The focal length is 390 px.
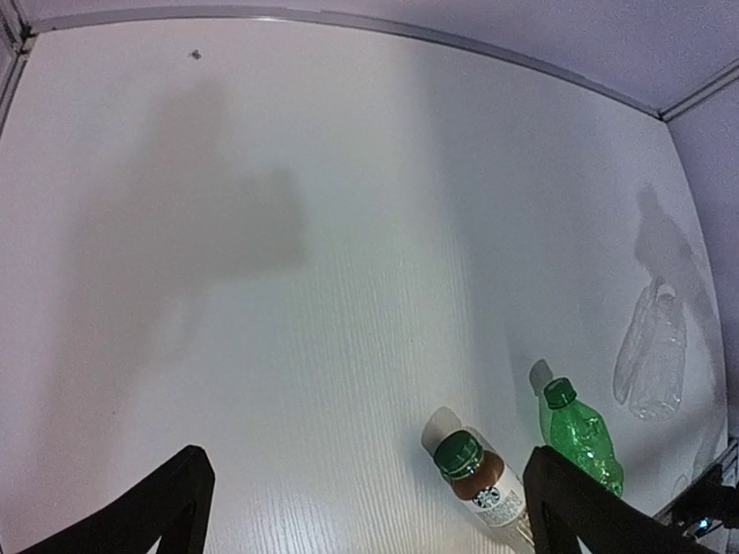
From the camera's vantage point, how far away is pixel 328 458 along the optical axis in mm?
301

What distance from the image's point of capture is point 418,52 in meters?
0.436

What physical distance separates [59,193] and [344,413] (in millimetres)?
323

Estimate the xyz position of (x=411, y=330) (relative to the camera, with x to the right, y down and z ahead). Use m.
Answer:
(0.041, 0.053, 0.350)

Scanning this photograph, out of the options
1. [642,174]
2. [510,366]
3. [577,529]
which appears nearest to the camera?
[577,529]

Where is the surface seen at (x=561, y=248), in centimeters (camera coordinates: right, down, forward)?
(23.5, -2.7, 43.4)

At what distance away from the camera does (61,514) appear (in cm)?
21.6

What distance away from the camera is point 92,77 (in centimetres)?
30.5

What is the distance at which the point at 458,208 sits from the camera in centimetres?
39.7

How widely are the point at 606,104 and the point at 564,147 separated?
8.09 inches

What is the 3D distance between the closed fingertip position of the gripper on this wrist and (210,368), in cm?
23.4

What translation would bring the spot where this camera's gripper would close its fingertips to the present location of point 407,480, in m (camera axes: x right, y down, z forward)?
(0.036, 0.134, 0.223)

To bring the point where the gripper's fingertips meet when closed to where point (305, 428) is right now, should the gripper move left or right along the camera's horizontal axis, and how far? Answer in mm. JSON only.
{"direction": "left", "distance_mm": 50}

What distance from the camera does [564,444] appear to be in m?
0.339

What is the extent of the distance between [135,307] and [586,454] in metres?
0.443

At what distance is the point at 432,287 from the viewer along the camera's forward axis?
0.366 meters

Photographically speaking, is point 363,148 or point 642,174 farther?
point 642,174

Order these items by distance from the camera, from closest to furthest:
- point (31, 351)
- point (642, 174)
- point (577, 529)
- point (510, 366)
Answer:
1. point (577, 529)
2. point (31, 351)
3. point (510, 366)
4. point (642, 174)

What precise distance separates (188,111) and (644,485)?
28.94 inches

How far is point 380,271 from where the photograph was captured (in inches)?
13.92

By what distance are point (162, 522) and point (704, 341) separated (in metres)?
0.804

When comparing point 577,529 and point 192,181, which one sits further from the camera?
point 192,181

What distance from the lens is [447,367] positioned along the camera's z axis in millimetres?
352

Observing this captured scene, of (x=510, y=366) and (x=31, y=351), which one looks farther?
(x=510, y=366)

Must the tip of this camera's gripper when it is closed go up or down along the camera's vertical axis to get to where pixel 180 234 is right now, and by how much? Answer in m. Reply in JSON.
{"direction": "up", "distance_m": 0.083}

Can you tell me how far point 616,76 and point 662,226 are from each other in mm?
292

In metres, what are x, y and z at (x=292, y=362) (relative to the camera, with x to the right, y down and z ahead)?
(-0.060, 0.075, 0.311)
